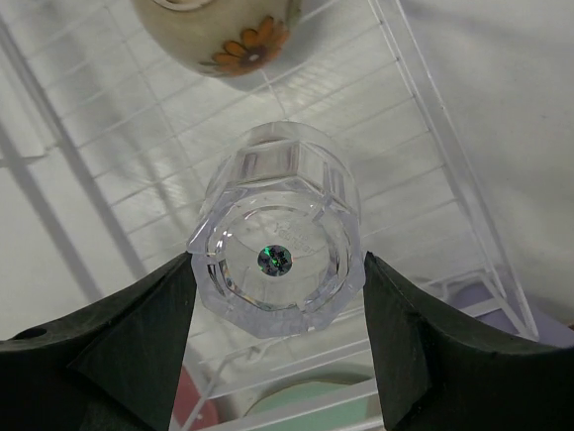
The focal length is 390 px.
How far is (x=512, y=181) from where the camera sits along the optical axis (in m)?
0.30

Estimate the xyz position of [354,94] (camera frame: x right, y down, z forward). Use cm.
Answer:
(5.5, -9.7, 31.2)

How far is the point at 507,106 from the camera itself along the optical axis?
0.29 meters

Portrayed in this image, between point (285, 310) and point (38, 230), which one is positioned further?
point (38, 230)

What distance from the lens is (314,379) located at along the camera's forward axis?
36.2 cm

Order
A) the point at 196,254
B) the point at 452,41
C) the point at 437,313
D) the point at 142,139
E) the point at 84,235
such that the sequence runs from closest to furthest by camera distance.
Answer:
the point at 437,313, the point at 196,254, the point at 452,41, the point at 142,139, the point at 84,235

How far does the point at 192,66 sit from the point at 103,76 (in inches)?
5.45

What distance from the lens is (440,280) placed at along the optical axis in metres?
0.33

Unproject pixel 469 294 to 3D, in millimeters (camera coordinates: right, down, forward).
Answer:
(145, 63, 304)

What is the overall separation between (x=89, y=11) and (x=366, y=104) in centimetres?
25.4

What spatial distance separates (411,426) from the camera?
0.09 m

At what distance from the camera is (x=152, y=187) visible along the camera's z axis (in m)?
0.36

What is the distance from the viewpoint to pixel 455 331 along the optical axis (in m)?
0.08

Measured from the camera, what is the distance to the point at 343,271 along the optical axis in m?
0.14

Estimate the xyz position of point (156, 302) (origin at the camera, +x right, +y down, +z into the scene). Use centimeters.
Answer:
(-3.5, 2.4, 10.5)

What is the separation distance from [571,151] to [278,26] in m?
0.24

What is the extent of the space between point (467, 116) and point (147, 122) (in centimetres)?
27.1

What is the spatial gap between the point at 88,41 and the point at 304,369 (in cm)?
35.8

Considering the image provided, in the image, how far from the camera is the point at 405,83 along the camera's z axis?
0.996 feet

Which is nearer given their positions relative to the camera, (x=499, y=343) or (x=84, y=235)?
(x=499, y=343)

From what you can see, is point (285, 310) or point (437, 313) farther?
point (285, 310)

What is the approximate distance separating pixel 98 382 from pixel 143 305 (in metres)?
0.02

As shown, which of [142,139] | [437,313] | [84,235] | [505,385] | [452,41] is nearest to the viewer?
[505,385]
